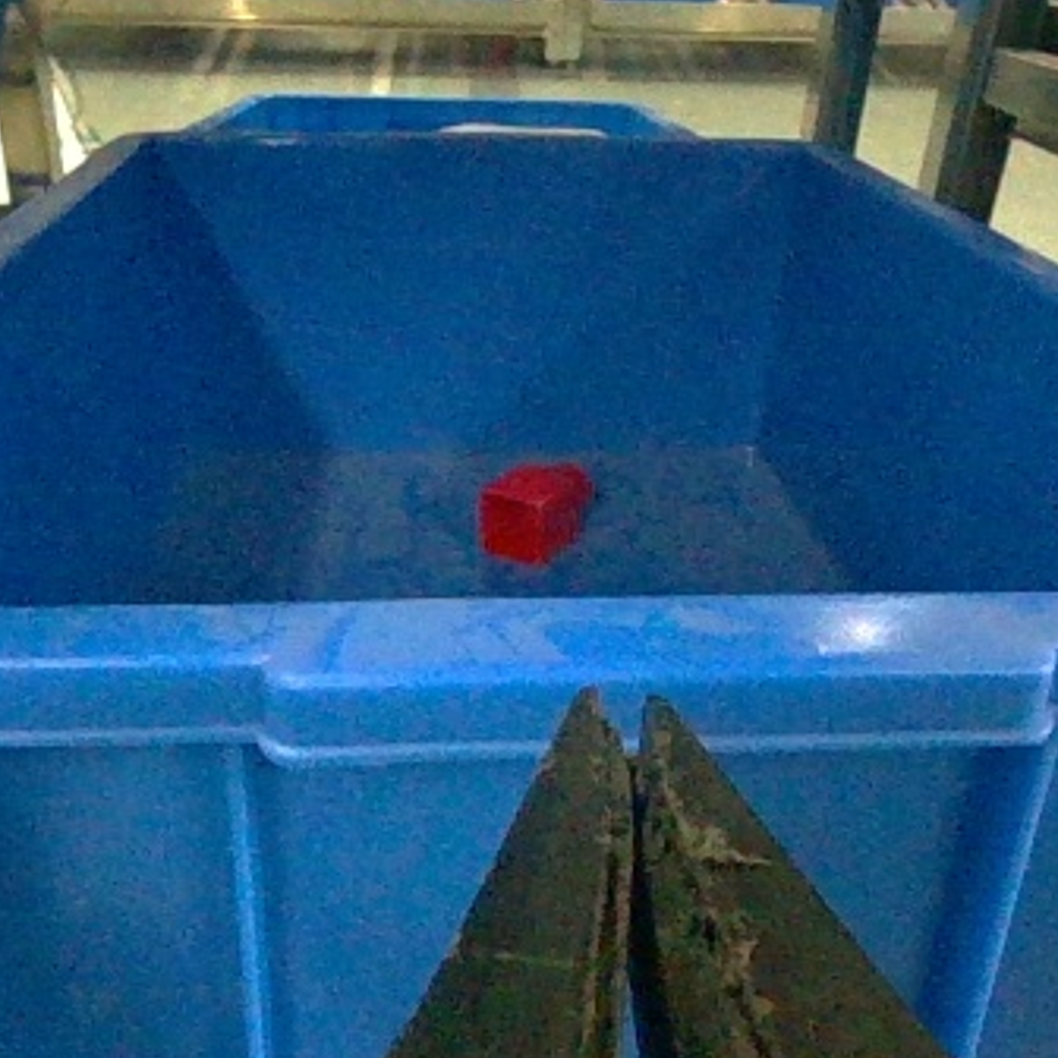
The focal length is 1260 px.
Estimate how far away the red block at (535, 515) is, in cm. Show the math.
True size ≈ 4.9 cm
Edges: (535, 464), (535, 565)
Size in the image = 565 - 464 = 101 px
Distance from the camera = focal length * true size / size in the image = 1260 * 4.9 / 101 = 61.1 cm
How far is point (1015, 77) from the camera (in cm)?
94.6
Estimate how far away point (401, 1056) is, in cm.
6.4
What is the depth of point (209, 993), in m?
0.22
